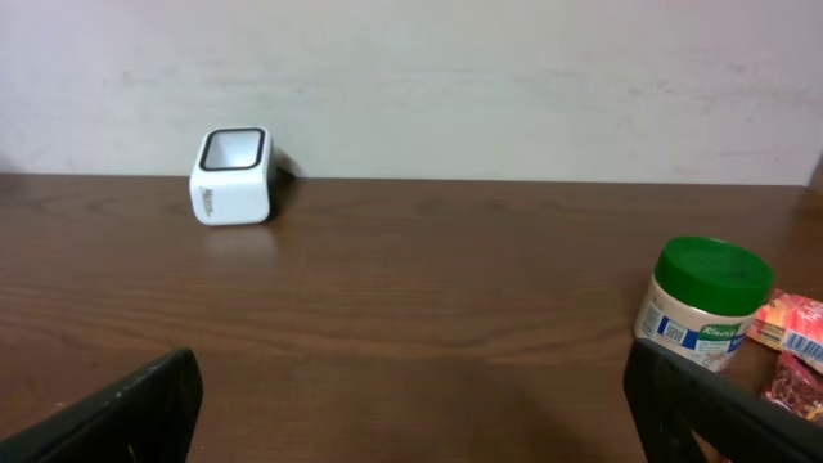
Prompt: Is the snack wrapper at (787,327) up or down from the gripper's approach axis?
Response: In the gripper frame, pointing straight at the snack wrapper at (787,327) requires the gripper to move down.

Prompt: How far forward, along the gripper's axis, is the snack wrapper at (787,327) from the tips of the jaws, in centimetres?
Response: To be level with the snack wrapper at (787,327), the gripper must still advance 18.8 cm.

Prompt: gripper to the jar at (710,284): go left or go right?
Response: The lateral correction needed for the jar at (710,284) is to the right.

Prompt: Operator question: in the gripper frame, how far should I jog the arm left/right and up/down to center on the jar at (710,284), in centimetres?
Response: In the tool frame, pointing the fingers straight at the jar at (710,284) calls for a shift of 19.7 cm to the right and 7.4 cm down.

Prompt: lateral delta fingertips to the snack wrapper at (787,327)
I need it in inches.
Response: The sideways correction needed to align the end effector with the snack wrapper at (787,327) is 11.4 in to the right.

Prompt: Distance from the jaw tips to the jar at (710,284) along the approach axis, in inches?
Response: Ignoring sideways offset, the jar at (710,284) is ahead of the fingertips along the tool axis by 6.3 in.

